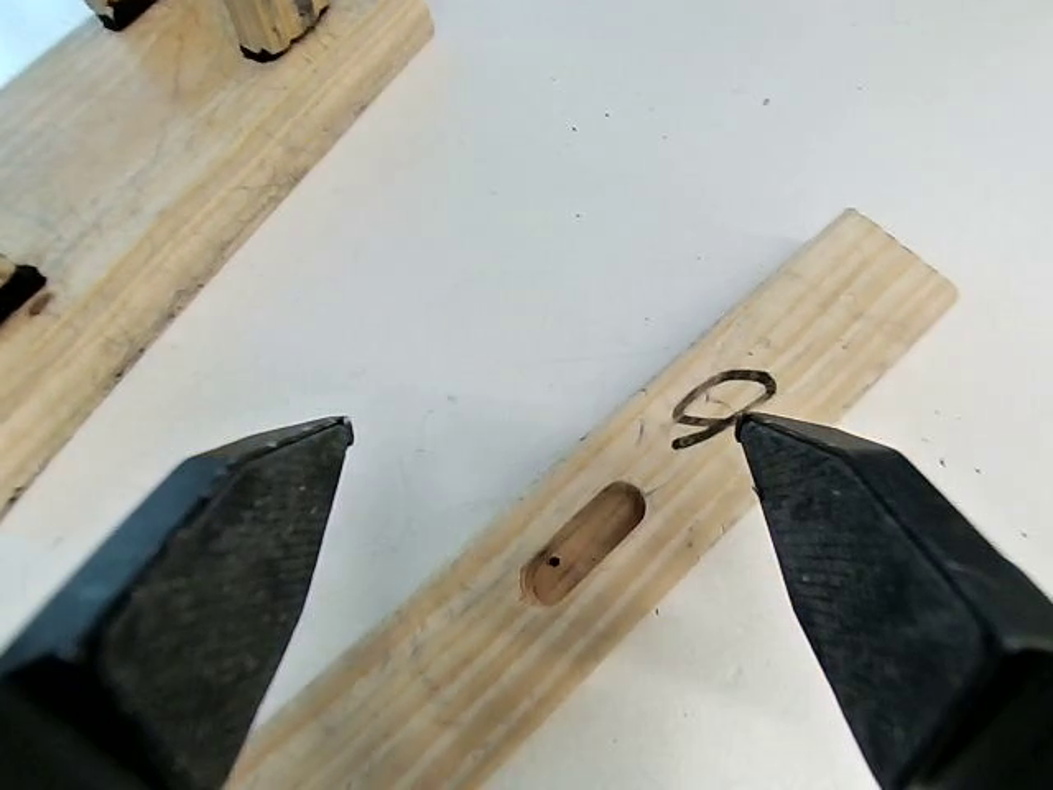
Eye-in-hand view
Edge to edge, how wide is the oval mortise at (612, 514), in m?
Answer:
~0.011 m
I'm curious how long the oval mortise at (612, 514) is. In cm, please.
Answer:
~3.4 cm
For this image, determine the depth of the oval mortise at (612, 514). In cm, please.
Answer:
~11.2 cm
